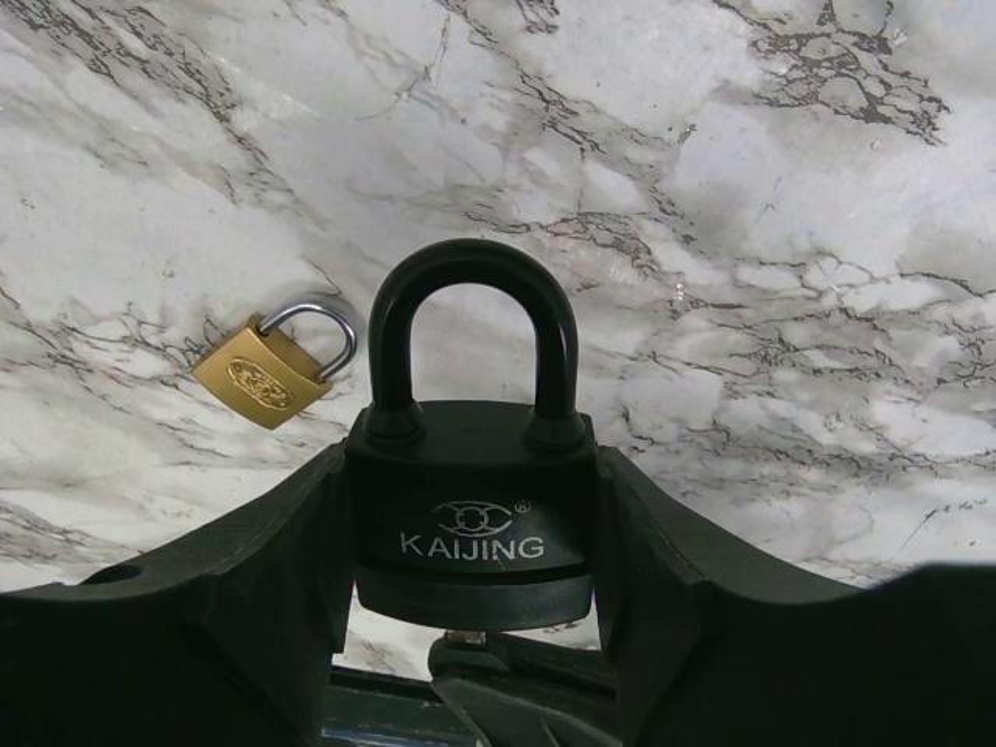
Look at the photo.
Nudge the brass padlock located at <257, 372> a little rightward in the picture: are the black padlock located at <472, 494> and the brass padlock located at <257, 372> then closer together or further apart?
Closer together
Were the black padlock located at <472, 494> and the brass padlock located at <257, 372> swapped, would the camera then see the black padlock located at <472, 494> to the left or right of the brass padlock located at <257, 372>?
Left
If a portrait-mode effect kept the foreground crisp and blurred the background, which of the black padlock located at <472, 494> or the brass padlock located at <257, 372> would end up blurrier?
The brass padlock
